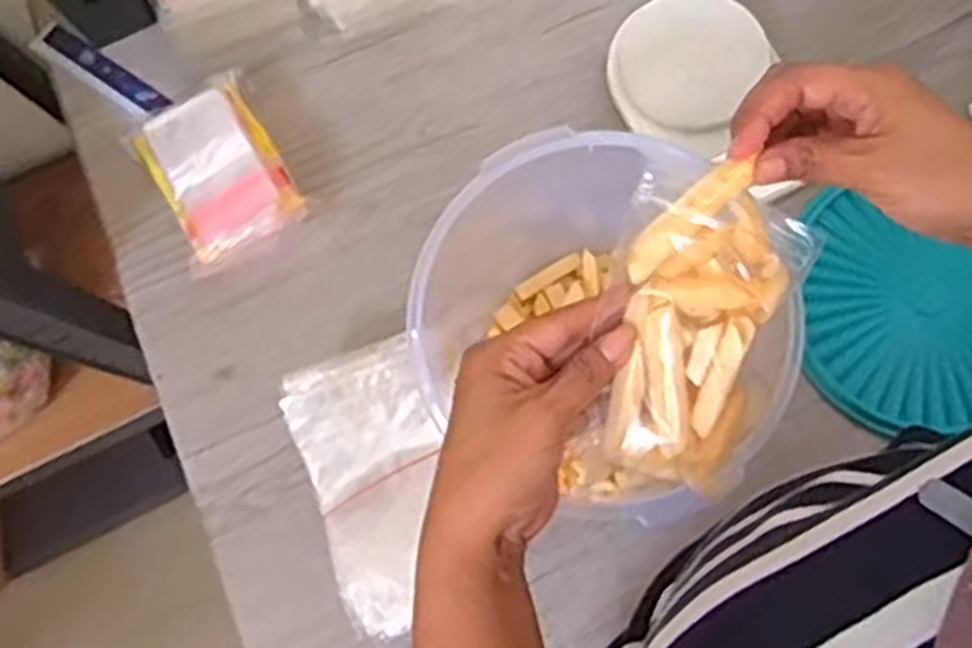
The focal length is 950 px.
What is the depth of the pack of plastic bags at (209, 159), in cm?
70.8
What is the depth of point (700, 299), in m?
0.43
